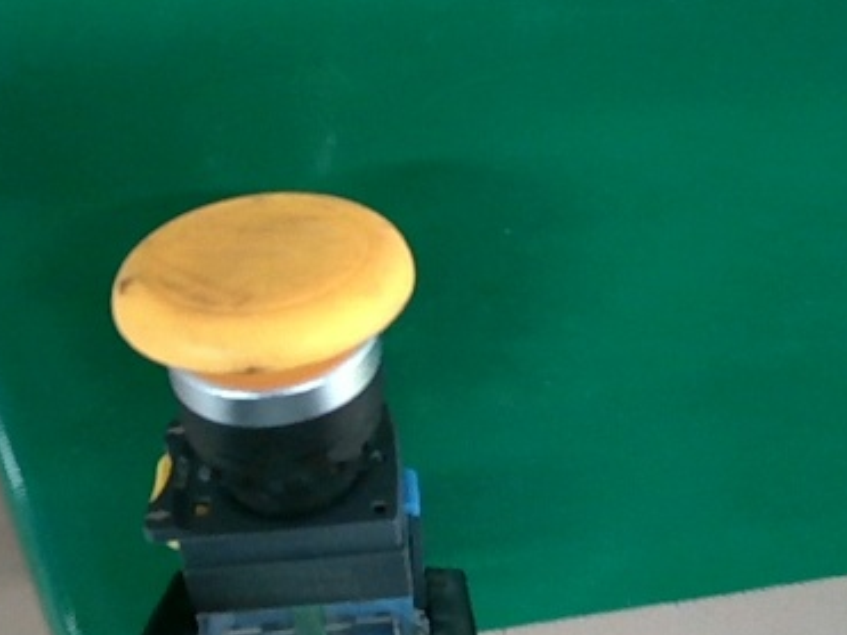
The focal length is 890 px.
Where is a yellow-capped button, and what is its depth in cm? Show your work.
Pixel: (259, 288)
Opposite edges: (115, 316), (412, 266)
Span in the image = √((412 - 115)² + (316 - 266)²) = 301 px
Real span ≈ 3.7 cm
Distance from the camera = focal length · real span / span in the image = 890 · 3.7 / 301 = 10.9 cm
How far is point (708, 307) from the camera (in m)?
0.171
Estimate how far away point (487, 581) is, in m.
0.191
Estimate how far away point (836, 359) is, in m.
0.178
